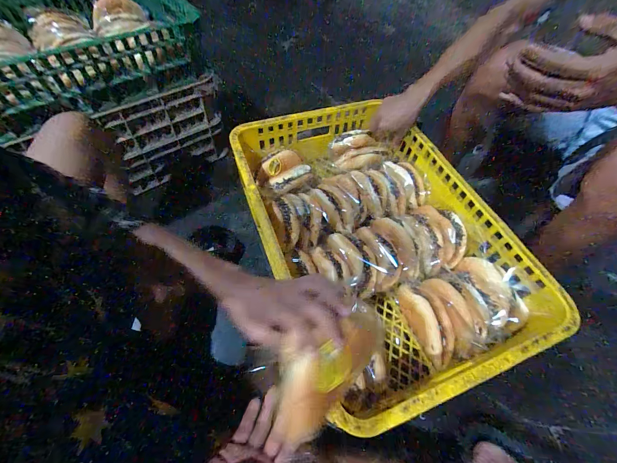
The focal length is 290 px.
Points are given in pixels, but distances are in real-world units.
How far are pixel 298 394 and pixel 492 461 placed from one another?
1.433 ft

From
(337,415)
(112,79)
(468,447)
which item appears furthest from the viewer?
(112,79)

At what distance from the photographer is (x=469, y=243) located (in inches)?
22.89

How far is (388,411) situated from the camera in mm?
363

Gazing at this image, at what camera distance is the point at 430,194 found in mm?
645

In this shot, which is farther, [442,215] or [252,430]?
[442,215]

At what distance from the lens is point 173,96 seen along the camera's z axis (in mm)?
778

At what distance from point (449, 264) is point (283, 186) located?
15.73 inches

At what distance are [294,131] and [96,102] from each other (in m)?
0.479

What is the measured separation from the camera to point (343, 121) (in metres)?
0.757

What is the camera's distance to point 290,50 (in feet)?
1.818

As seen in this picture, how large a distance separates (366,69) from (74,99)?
66.5cm

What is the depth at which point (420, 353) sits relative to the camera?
53.1 cm

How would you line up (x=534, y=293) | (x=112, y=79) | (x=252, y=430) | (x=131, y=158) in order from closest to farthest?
(x=252, y=430) → (x=534, y=293) → (x=112, y=79) → (x=131, y=158)

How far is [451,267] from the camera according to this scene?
1.958 ft

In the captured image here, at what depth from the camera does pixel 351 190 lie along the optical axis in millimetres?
658

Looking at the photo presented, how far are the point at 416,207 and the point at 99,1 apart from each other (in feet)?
3.458

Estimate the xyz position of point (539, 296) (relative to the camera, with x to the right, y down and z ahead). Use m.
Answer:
(0.387, 0.109, 0.480)

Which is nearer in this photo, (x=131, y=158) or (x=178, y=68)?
(x=178, y=68)

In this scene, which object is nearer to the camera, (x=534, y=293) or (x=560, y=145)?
(x=534, y=293)

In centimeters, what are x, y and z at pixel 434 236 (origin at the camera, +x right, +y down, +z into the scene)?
(25.8, 1.1, 59.0)

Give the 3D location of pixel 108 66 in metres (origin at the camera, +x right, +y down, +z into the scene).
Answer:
(-0.464, -0.382, 0.665)

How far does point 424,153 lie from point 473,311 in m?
0.367
